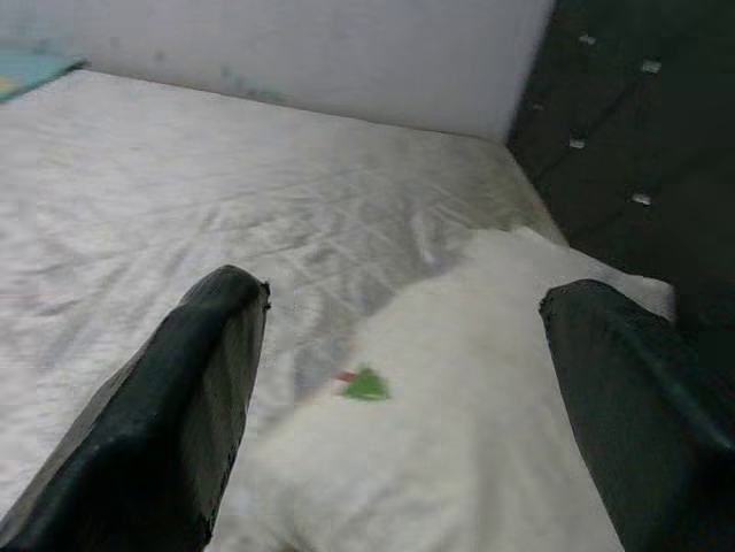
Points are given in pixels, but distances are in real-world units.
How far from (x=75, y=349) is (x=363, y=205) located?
0.57m

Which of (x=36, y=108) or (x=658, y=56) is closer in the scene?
(x=658, y=56)

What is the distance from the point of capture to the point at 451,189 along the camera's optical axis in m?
1.09

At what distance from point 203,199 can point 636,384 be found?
0.89 m

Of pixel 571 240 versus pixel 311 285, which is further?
pixel 571 240

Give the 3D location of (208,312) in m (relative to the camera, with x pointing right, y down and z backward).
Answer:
(-0.026, 0.006, -0.077)

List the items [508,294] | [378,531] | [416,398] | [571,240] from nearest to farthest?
[378,531]
[416,398]
[508,294]
[571,240]

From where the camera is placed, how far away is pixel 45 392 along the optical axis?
0.51m

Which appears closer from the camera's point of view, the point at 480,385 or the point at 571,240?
the point at 480,385

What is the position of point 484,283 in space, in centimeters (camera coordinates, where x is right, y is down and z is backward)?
(13.3, 1.2, -52.7)

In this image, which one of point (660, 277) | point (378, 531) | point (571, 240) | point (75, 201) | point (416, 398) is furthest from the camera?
point (571, 240)

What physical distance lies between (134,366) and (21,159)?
3.467ft

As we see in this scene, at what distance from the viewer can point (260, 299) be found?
0.10 meters

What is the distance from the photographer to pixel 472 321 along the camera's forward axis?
46.9cm

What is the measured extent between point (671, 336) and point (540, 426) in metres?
0.34

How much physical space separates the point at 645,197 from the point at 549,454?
572mm

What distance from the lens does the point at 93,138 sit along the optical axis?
99.8 cm

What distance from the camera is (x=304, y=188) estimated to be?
38.53 inches

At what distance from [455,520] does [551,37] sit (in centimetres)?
120.7

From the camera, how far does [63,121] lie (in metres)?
1.04

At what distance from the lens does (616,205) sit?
83.4 centimetres

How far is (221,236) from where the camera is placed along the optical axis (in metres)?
0.80

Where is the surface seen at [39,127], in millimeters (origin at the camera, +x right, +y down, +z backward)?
(-693, -310, -1002)
